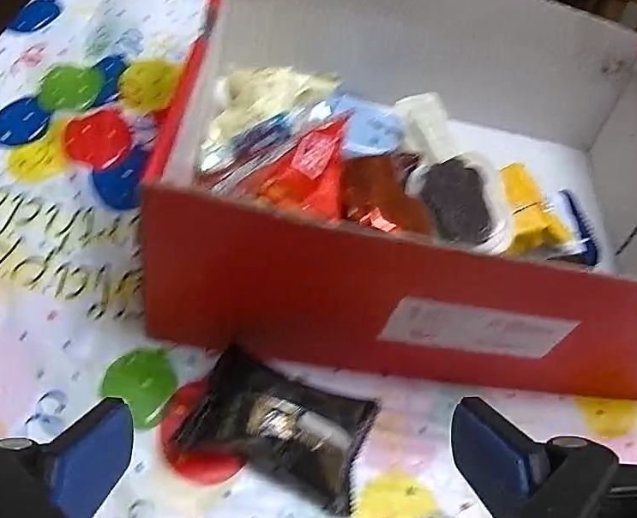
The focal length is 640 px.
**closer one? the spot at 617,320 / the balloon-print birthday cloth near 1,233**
the spot at 617,320

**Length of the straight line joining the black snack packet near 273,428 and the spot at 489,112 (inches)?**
approx. 11.1 inches

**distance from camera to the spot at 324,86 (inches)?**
approx. 14.6 inches

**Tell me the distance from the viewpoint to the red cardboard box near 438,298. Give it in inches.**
approx. 9.7 inches

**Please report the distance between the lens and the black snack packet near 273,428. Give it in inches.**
approx. 10.1 inches

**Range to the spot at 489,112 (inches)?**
approx. 17.0 inches

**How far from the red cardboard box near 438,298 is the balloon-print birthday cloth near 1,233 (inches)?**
approx. 8.9 inches

